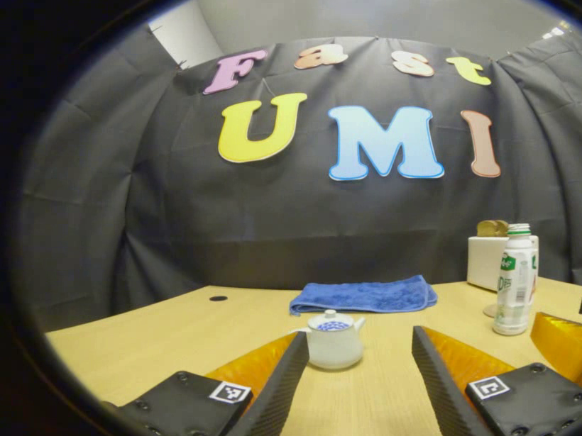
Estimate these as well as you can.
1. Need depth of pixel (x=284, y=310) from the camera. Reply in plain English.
The estimated depth of pixel (x=284, y=310) from the camera is 52.2 cm.
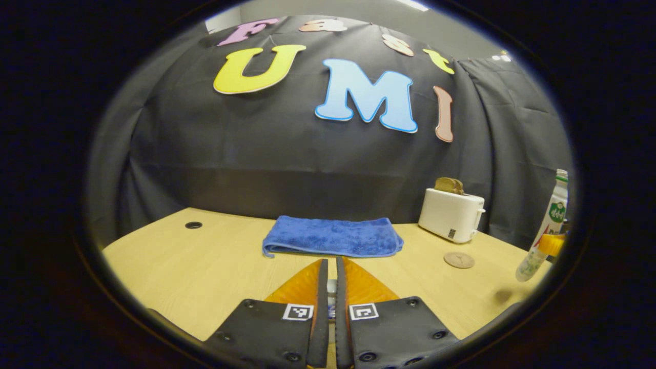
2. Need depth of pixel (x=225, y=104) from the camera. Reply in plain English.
The estimated depth of pixel (x=225, y=104) from the camera is 41.5 cm.
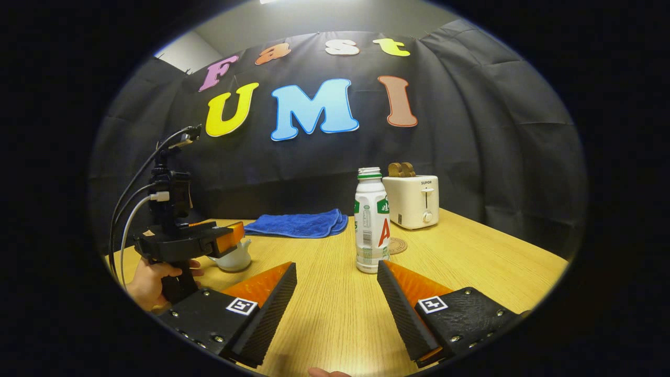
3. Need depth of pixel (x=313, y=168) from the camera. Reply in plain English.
The estimated depth of pixel (x=313, y=168) from the camera is 61.6 cm.
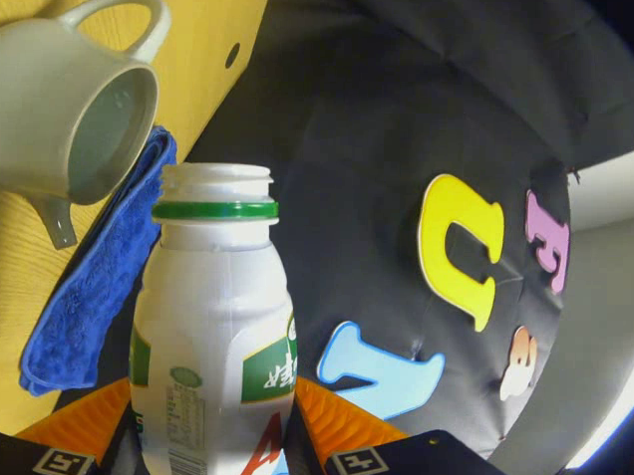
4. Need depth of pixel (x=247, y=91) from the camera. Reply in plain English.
The estimated depth of pixel (x=247, y=91) from the camera is 50.7 cm.
